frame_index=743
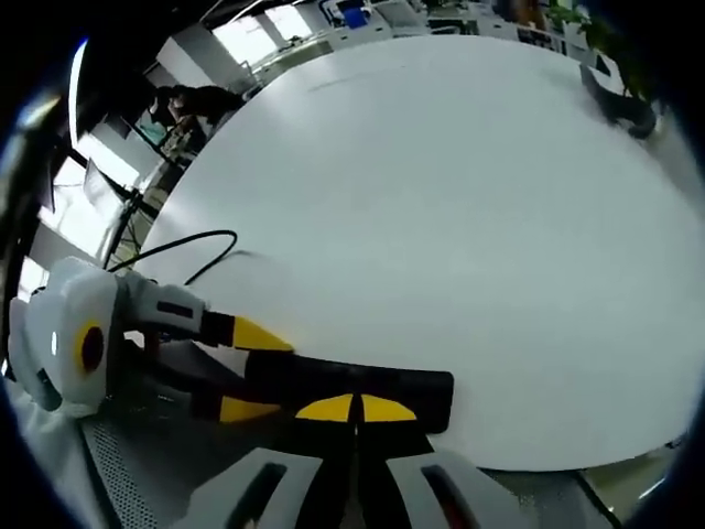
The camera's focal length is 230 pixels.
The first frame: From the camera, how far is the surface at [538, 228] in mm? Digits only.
134
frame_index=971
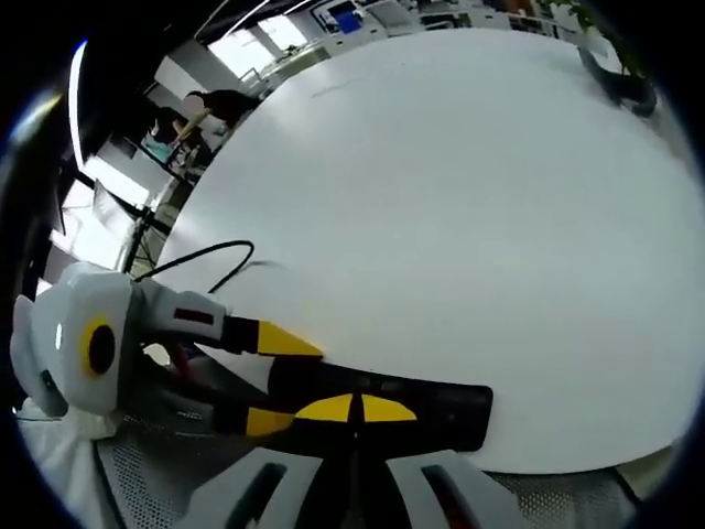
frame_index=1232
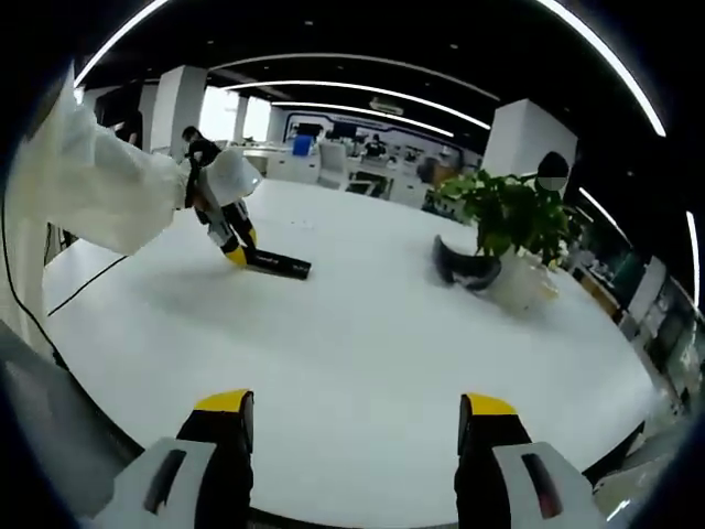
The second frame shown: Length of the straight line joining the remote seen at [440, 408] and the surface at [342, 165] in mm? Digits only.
247
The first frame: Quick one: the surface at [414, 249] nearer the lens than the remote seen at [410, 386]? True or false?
false
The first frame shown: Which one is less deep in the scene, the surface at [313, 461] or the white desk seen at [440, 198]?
surface at [313, 461]
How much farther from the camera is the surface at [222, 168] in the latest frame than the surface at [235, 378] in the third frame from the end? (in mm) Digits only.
63
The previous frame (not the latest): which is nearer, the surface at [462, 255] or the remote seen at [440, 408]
remote seen at [440, 408]
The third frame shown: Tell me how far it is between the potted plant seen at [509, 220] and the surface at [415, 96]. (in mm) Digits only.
4892
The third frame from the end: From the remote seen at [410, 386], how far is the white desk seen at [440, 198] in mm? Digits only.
144
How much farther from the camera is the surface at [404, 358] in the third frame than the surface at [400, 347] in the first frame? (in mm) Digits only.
146
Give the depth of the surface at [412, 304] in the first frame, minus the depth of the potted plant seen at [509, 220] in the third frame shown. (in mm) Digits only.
-256
